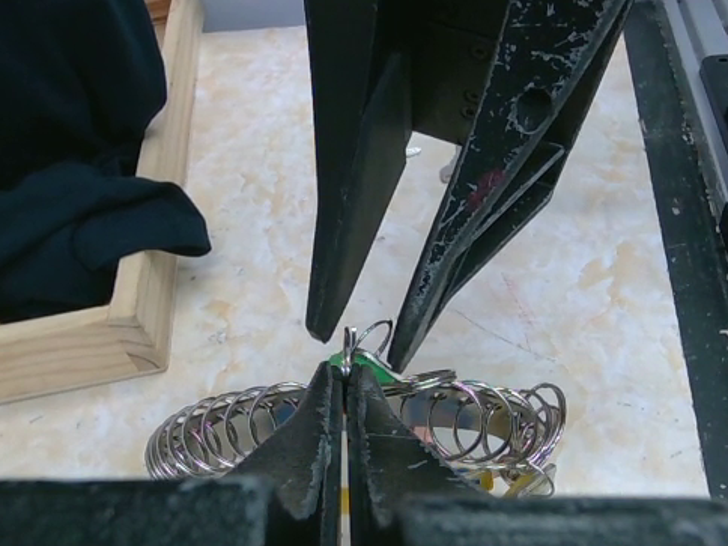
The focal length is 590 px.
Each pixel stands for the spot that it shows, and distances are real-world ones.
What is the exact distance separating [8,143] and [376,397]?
0.376 metres

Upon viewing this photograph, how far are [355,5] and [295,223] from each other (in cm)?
30.9

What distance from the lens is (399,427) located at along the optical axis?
10.2 cm

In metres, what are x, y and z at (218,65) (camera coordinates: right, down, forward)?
(-0.157, -0.224, 0.640)

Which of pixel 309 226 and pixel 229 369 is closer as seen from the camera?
pixel 229 369

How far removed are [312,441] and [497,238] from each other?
0.110m

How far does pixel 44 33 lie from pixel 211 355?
0.715 ft

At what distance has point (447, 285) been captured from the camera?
166 millimetres

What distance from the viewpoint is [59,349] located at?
322mm

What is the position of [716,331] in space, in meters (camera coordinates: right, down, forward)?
(0.201, 0.034, 0.338)

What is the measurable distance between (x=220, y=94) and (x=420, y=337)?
499 millimetres

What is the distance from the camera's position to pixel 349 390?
0.127 metres

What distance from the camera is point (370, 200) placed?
0.167 metres

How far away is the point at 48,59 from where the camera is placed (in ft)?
1.192

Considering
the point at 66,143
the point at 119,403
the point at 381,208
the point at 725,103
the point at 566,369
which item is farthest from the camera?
the point at 725,103

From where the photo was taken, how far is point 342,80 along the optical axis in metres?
0.140

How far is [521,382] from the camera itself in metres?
0.313

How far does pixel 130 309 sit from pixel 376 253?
163 mm

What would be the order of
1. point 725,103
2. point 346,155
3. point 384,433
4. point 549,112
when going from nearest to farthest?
1. point 384,433
2. point 549,112
3. point 346,155
4. point 725,103

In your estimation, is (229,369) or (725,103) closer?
(229,369)

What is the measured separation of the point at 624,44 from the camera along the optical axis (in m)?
0.551

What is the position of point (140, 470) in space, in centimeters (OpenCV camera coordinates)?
(-12.0, 10.6, 30.5)

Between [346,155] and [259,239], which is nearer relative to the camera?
[346,155]
